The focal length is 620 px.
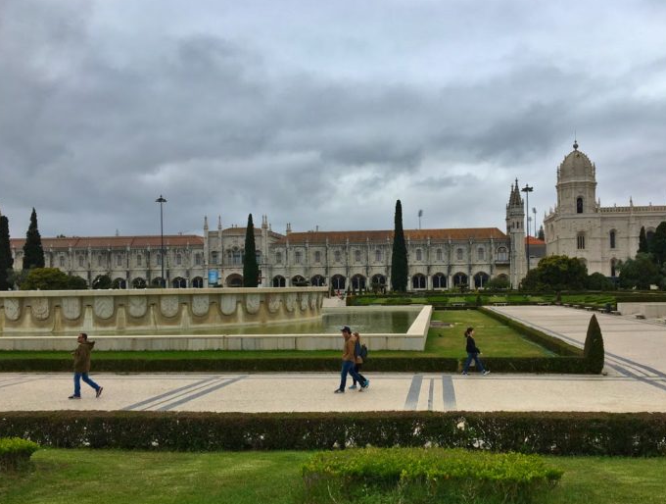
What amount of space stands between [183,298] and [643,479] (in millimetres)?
14443

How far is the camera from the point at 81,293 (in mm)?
17176

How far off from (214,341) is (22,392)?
16.1ft

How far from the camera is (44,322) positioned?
1777cm

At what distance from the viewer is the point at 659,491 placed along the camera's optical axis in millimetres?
4752

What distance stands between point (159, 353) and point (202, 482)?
10.2 m

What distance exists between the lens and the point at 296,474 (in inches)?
211

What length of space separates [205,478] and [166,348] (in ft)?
34.0

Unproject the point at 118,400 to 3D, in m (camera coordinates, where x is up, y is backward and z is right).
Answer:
(-2.42, -10.09, -3.48)

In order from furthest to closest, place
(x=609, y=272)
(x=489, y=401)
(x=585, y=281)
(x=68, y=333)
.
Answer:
(x=609, y=272), (x=585, y=281), (x=68, y=333), (x=489, y=401)

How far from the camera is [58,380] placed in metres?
12.5

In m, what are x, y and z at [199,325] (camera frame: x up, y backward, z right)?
(-2.13, -18.12, -3.90)

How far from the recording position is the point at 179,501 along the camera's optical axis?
14.9ft

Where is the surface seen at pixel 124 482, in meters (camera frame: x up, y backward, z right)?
(-1.92, -5.16, -1.73)

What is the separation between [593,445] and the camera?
6.57 meters

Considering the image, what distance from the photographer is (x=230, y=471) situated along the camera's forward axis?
557 cm

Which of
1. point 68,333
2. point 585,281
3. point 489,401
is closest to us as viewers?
point 489,401

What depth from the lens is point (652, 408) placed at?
8.76m

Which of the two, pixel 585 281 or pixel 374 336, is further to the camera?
pixel 585 281

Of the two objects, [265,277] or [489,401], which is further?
[265,277]

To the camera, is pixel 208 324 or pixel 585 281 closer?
pixel 208 324

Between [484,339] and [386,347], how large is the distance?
5.05 m

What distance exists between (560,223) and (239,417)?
7509 centimetres
